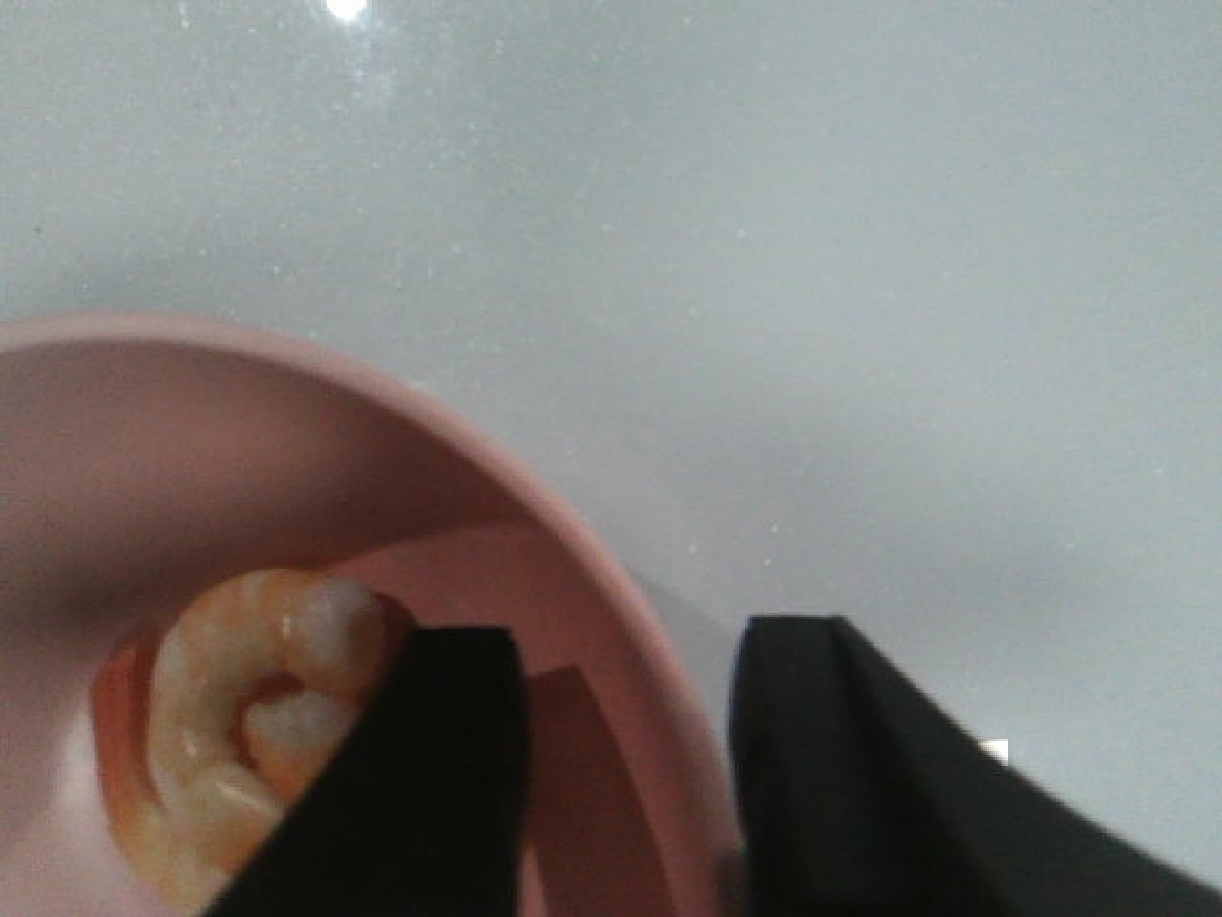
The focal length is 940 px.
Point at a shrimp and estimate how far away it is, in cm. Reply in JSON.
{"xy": [264, 673], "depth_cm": 13.5}
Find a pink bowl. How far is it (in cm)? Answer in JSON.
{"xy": [180, 453], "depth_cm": 12.9}
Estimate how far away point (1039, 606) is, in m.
0.145
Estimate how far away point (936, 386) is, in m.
0.147
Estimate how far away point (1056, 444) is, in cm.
14.5
